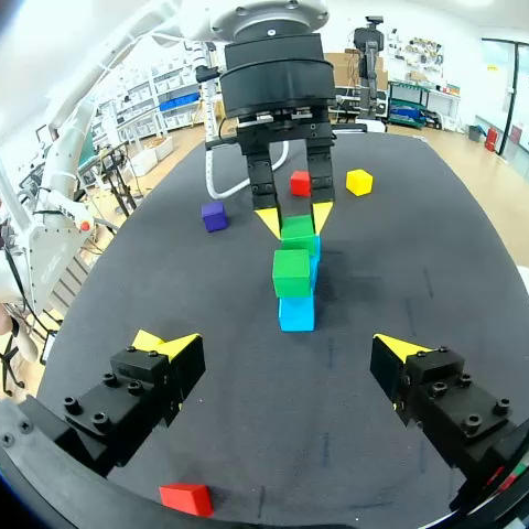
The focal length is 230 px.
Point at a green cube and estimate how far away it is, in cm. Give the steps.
Position in the image: (292, 263)
Opposite edges: (292, 250), (292, 297)
Span in pixels = 297 − 250 = 47 px
Real span ≈ 3.9 cm
Depth = focal length × real span ÷ span in pixels = 230 × 3.9 ÷ 47 = 19.1 cm
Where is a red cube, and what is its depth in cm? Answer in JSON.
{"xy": [300, 181], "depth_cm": 34.5}
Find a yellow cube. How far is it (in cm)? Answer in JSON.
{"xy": [358, 182], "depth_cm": 34.2}
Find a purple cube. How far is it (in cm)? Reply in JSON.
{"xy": [214, 215], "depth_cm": 30.0}
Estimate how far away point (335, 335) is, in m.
0.205
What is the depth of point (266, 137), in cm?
16.8
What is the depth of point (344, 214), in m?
0.327
